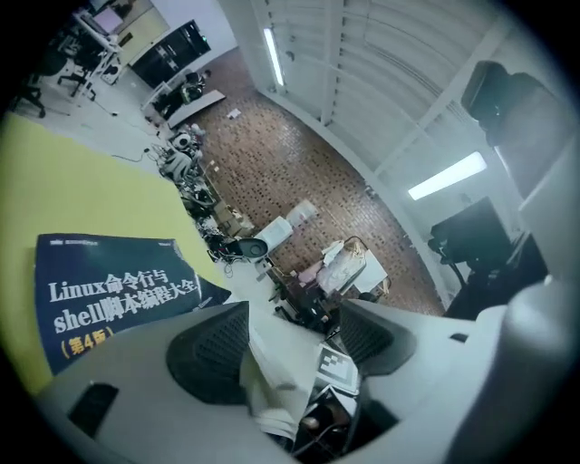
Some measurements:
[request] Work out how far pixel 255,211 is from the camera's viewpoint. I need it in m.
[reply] I'd say 2.469 m.
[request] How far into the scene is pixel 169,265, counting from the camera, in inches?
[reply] Close to 7.1 in.
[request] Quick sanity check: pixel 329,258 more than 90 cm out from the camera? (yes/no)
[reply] Yes.
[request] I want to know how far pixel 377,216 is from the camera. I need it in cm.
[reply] Depth: 222.1 cm.
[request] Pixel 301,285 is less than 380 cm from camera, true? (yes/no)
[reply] Yes.
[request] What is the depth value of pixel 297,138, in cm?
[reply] Looks like 243.8 cm.
